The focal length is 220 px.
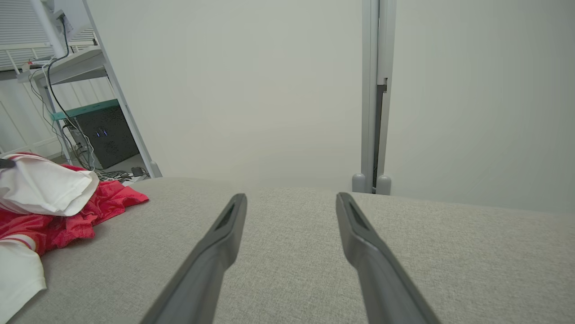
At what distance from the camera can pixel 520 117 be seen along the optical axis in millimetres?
455

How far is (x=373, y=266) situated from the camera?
74mm

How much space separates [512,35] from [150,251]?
740 millimetres

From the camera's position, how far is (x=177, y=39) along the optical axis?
719 millimetres

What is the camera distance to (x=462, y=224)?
26.6 centimetres

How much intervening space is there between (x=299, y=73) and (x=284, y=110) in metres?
0.114

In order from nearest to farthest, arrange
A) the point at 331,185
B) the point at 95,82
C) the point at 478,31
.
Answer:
the point at 478,31 → the point at 331,185 → the point at 95,82

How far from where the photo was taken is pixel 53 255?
0.313 meters

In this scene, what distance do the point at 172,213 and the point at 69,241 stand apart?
159 millimetres

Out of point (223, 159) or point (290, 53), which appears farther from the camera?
point (223, 159)

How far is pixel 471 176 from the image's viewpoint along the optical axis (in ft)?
1.786

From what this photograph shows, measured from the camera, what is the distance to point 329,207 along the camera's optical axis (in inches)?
12.95

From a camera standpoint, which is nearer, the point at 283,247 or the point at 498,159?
the point at 283,247

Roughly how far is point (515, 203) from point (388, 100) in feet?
1.339

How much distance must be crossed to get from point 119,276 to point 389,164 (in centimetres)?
62.4

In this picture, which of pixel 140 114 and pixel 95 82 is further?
pixel 95 82

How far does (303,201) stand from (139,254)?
0.239 meters

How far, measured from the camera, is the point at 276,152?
0.751m

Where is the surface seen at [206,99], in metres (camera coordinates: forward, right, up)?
(0.775, -0.284, 0.281)

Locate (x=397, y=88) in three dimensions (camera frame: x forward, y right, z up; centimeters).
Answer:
(53.3, 27.0, 22.0)

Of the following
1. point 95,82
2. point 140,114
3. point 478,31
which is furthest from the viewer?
point 95,82

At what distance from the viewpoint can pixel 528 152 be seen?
474mm

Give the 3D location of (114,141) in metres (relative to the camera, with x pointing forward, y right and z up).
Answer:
(1.728, -1.370, 0.302)
